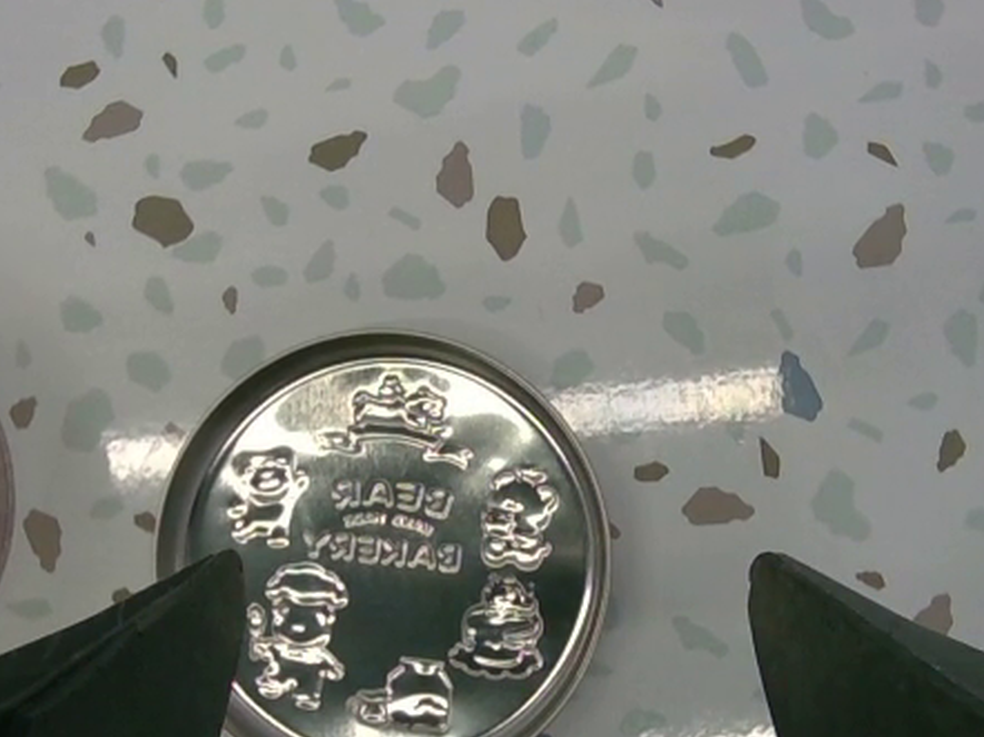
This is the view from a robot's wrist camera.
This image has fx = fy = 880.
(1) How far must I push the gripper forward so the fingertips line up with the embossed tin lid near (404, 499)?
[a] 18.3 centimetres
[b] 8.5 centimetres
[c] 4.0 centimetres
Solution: b
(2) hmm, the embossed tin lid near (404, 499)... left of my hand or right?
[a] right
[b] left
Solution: b
